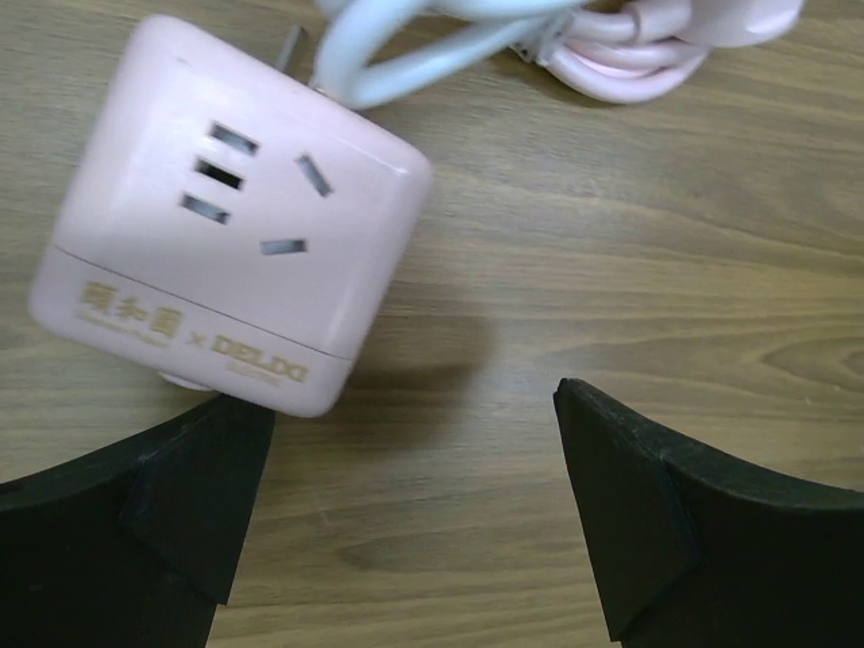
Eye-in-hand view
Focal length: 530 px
What depth does the camera see the pink adapter at <238, 216> at?
[A] 87 millimeters
[B] 43 millimeters
[A]

how far left or right do the fingers have to go to be in line with the pink adapter at <238, 216>
[A] left 27 millimeters
[B] right 27 millimeters
[A]

